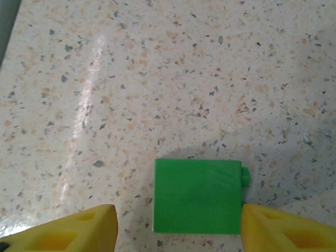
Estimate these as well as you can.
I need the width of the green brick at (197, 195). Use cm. 3.8
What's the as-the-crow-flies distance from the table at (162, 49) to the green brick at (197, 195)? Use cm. 7.4
